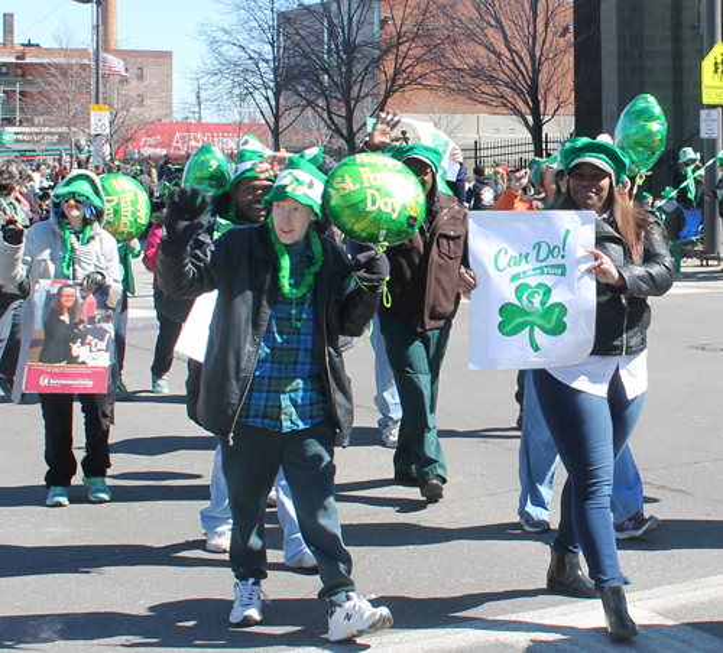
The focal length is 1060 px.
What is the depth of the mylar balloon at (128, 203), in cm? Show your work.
Opposite edges: (122, 173), (122, 242)
Real size ≈ 37.4 cm
Apparent size = 242 - 173 = 69 px
Depth = focal length · real size / apparent size = 1060 · 37.4 / 69 = 574.6 cm
